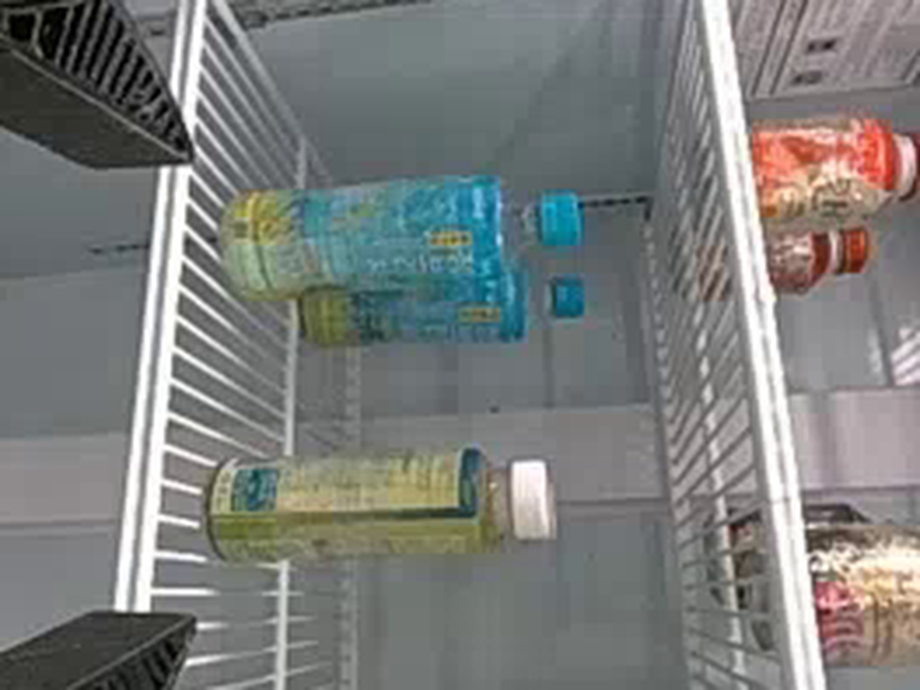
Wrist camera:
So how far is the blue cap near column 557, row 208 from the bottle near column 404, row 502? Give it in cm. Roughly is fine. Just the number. 19
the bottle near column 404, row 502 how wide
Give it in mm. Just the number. 52
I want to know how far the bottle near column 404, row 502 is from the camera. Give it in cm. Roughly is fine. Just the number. 40
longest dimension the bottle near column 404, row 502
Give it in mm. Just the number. 189
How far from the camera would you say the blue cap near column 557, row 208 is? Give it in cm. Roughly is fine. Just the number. 43
